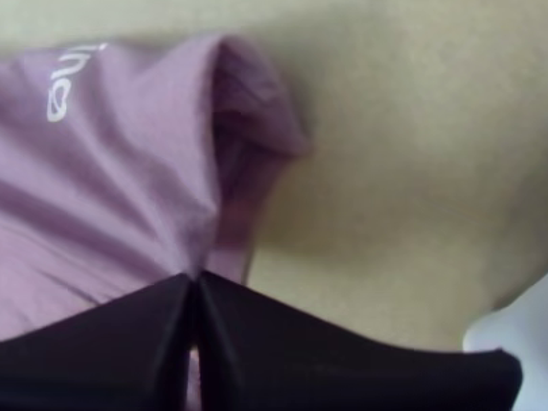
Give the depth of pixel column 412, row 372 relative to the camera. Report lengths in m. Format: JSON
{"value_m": 0.044}
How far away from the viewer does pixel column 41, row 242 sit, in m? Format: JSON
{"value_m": 0.154}
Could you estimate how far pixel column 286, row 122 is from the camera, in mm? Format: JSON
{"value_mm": 140}
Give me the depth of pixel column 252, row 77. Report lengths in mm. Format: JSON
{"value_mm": 130}
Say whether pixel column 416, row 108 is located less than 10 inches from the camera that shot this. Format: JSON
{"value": true}
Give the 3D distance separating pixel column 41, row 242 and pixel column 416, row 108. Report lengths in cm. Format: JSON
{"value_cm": 13.6}
